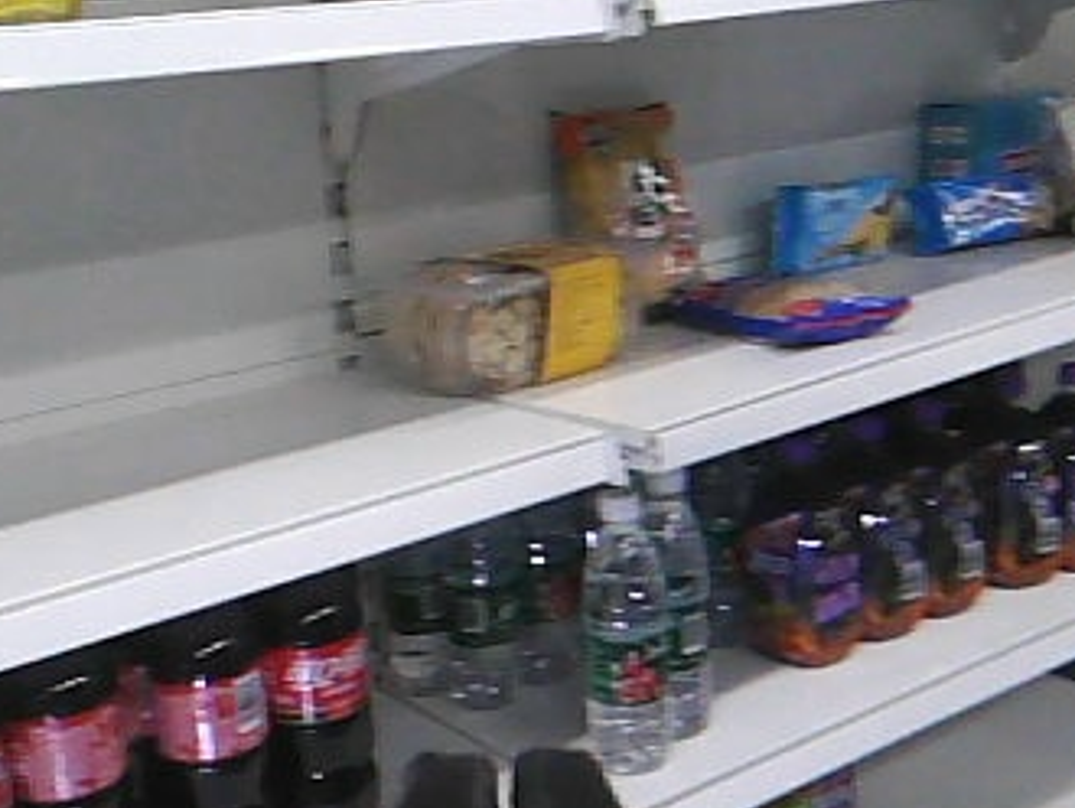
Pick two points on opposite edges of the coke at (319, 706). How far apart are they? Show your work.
Actual size ≈ 7.1 cm
Opposite edges: (273, 710), (370, 703)
Size in the image = √((370 - 273)² + (710 - 703)²) = 97 px
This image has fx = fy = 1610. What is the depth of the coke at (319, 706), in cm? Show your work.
Distance = focal length × actual size / size in the image = 1610 × 7.1 / 97 = 117.8 cm
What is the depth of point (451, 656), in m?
1.380
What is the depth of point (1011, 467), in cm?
148.5
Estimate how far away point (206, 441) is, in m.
1.156
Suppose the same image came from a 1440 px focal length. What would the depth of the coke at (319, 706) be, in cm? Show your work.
Distance = focal length × actual size / size in the image = 1440 × 7.1 / 97 = 105.4 cm
